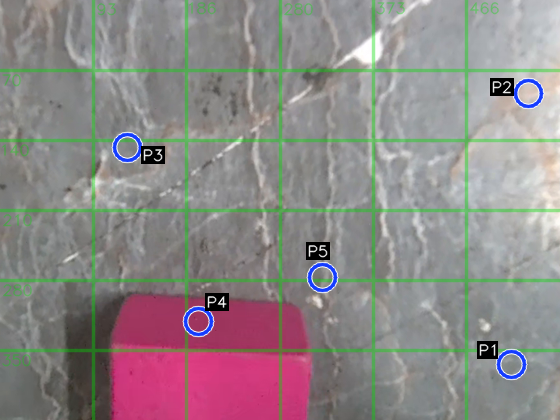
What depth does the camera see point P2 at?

8.4 cm

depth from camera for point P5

8.9 cm

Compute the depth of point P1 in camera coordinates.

9.7 cm

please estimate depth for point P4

8.1 cm

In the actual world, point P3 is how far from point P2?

5.9 cm

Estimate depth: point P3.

8.0 cm

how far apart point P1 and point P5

3.5 cm

